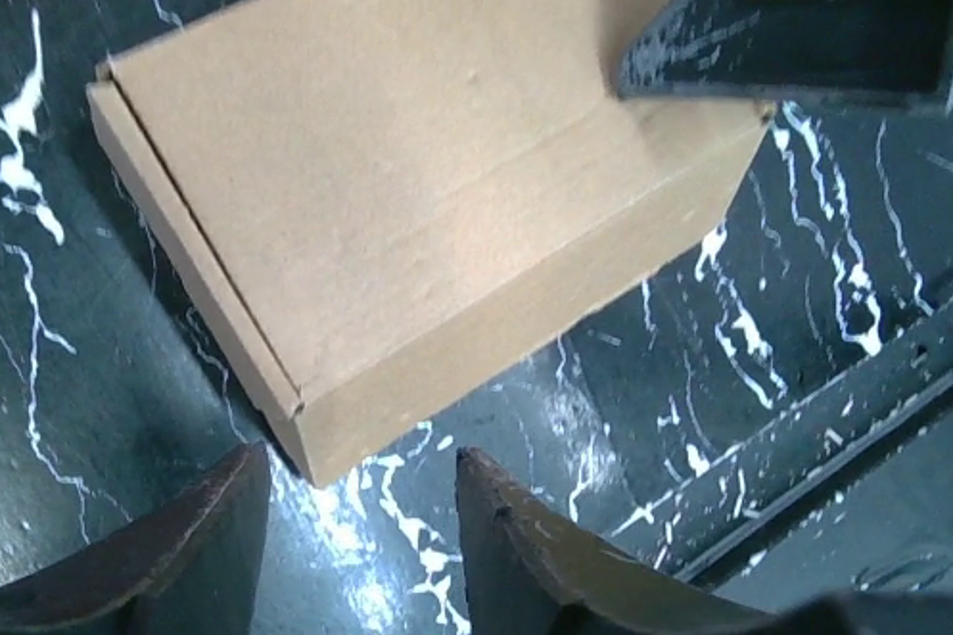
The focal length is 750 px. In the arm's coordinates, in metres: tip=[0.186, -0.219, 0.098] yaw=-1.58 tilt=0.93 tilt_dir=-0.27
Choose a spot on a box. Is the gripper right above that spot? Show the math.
Box: at (390, 173)
Where the gripper would land: (297, 443)
Error right in the image: about 0.020 m
Error up in the image: about 0.070 m
Image right, in the arm's axes = (cos(yaw), sin(yaw)) = (cos(-1.58), sin(-1.58)) = (-0.009, -1.000)
Image up, in the arm's axes = (-sin(yaw), cos(yaw)) = (1.000, -0.009)
Move = error right * image right + error up * image up = 0.020 * (-0.009, -1.000) + 0.070 * (1.000, -0.009) = (0.070, -0.021) m
Target = tip + move = (0.186, -0.219) + (0.070, -0.021) = (0.256, -0.240) m
Length of the move = sqrt(0.070^2 + (-0.021)^2) = 0.073 m
Lined up (within 0.02 m)? 0.073 >= 0.02, so no
